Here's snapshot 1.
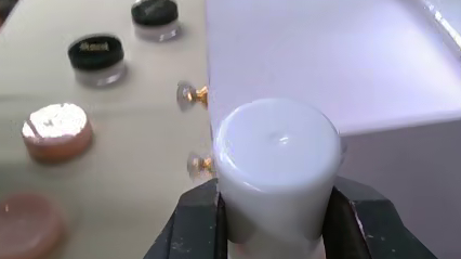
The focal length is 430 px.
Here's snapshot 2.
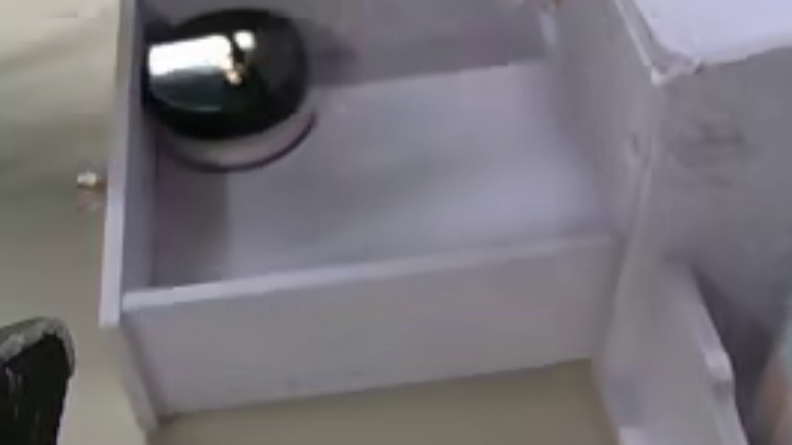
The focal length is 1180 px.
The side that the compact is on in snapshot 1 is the left.
